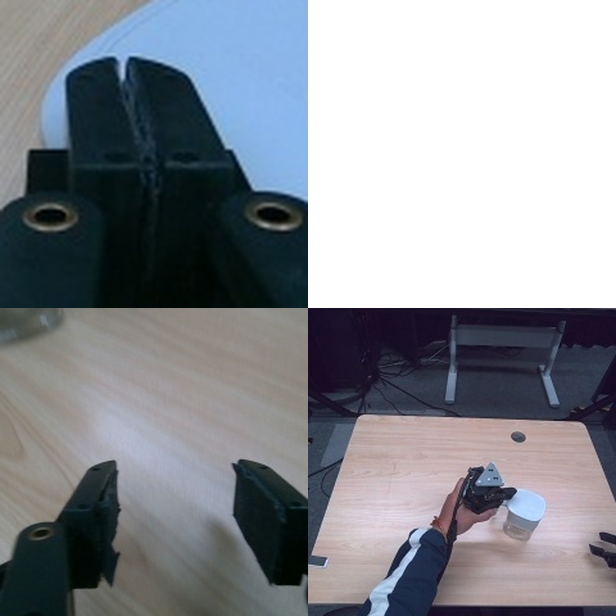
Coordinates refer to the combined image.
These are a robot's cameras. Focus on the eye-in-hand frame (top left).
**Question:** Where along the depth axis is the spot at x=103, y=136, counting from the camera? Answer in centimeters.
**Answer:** Roughly 9.1 cm from the viewpoint.

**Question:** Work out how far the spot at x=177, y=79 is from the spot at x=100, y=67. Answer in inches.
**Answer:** My estimate is 0.6 in.

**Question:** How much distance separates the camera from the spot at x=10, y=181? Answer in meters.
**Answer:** 0.252 m.

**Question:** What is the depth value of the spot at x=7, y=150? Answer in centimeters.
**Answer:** Around 26.2 cm.

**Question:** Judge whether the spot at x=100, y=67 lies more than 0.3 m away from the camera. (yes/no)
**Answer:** no

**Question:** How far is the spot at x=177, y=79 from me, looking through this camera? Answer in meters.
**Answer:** Looks like 0.111 m.

